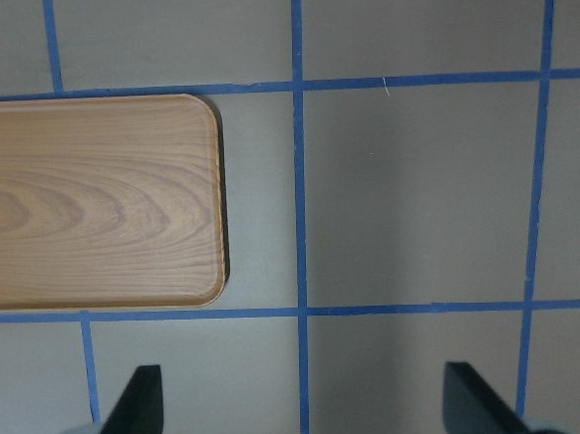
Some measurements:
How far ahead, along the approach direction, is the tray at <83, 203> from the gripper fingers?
13.1 inches

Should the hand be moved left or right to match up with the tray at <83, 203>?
Left

